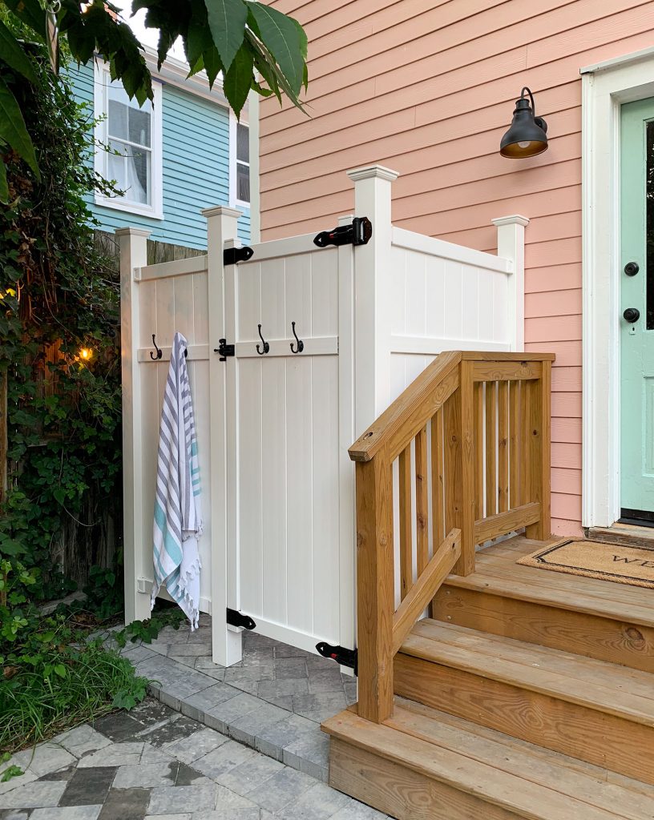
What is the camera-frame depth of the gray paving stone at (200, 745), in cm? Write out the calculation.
Edge pixels: (168, 756), (222, 735)
True size across the view ≈ 20.0 cm
Size in the image = √((222 - 168)² + (756 - 735)²) = 58 px
Focal length ≈ 650 px
Depth = focal length · true size / size in the image = 650 · 20.0 / 58 = 224.1 cm
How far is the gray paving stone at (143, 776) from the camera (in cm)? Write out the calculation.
Edge pixels: (114, 782), (173, 780)
True size across the view ≈ 18.8 cm
Size in the image = √((173 - 114)² + (782 - 780)²) = 59 px
Depth = focal length · true size / size in the image = 650 · 18.8 / 59 = 207.1 cm
